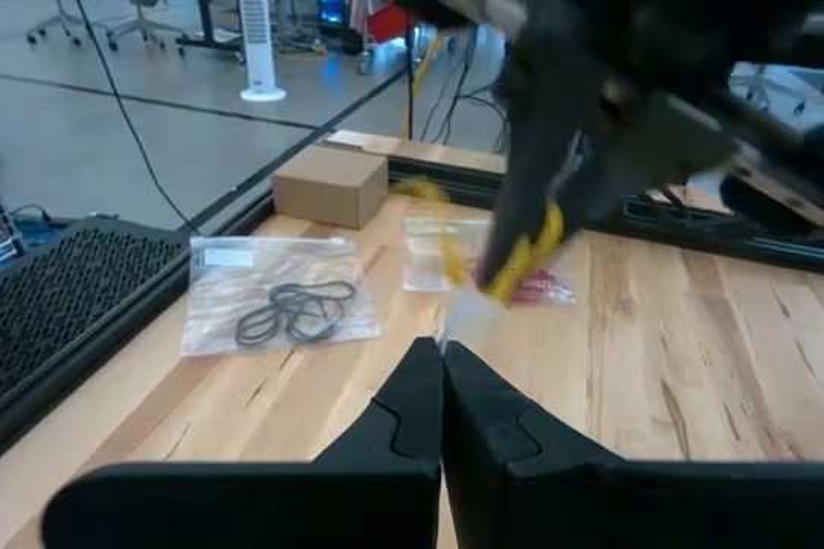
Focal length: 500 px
Edge to edge, the small brown cardboard box @ (333, 180) spans 13 cm.
The depth at the white label @ (217, 258) is 47 cm.
